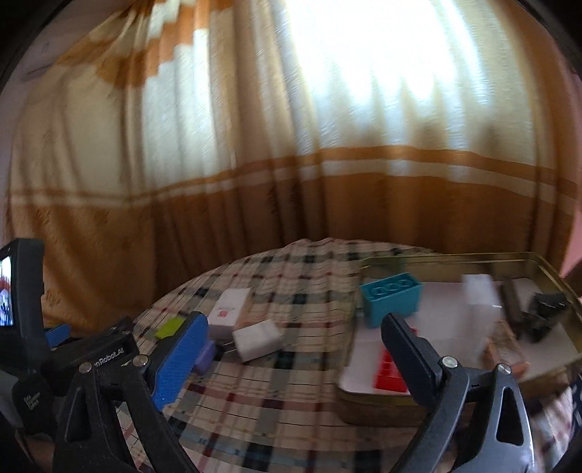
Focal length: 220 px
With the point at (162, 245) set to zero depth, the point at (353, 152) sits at -61.6 cm.
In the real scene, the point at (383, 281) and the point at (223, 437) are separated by 22.7 cm, point to point.
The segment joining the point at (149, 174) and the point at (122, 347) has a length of 119.2 cm.
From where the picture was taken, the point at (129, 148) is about 85.0 cm away.
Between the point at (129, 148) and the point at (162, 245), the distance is 57.8 cm.
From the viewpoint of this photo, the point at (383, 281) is 23.6 cm away.
